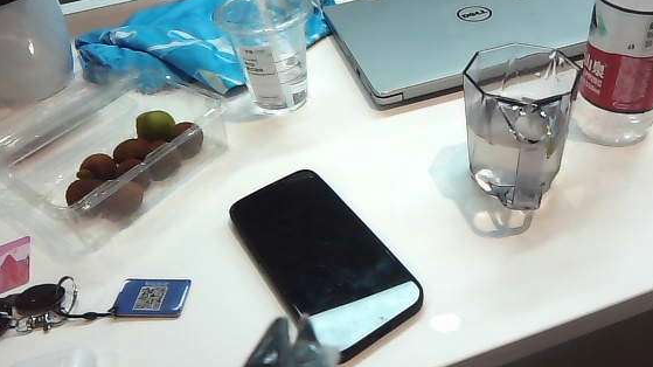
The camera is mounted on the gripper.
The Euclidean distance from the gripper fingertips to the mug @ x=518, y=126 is 286 millimetres.
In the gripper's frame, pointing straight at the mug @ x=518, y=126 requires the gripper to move down.
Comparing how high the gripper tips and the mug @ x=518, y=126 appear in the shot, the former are lower.
